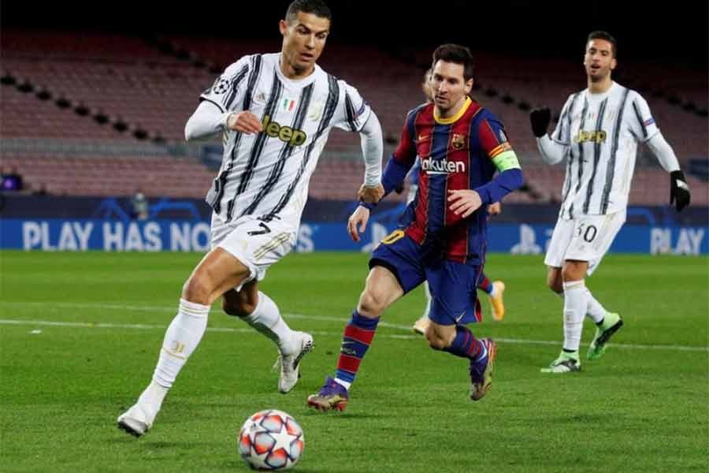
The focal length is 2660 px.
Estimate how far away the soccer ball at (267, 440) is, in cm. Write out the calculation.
Opposite edges: (237, 440), (304, 440)
True size ~ 26.5 cm
Apparent size = 304 - 237 = 67 px
Distance from the camera = focal length * true size / apparent size = 2660 * 26.5 / 67 = 1052.1 cm
